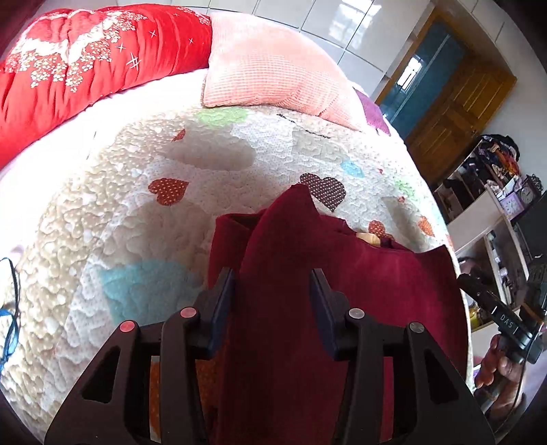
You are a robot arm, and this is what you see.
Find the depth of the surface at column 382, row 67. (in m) It's 1.32 m away.
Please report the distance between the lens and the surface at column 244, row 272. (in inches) 6 in or so.
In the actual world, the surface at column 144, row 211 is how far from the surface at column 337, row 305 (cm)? roughly 20 cm
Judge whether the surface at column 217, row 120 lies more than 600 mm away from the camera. Nope
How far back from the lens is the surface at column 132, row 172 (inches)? I'd estimate 8 in.
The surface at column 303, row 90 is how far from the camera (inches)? Its depth is about 14 in.
